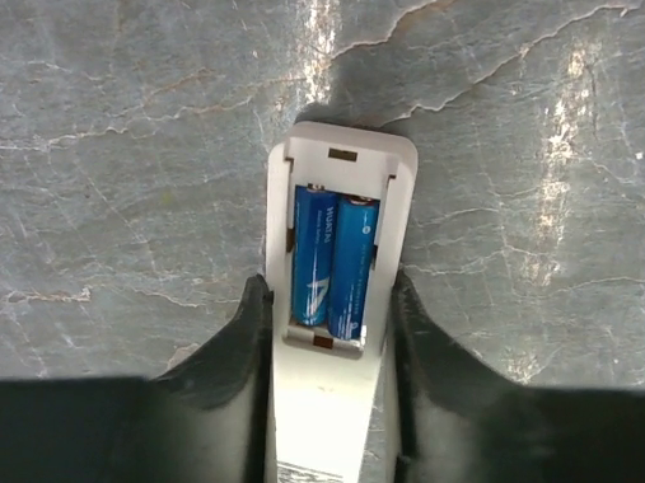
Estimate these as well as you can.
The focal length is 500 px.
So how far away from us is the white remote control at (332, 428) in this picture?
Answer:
157 mm
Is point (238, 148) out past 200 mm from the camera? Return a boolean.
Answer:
false
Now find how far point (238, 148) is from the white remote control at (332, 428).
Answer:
90 mm
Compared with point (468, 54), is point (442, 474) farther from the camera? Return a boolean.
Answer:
false
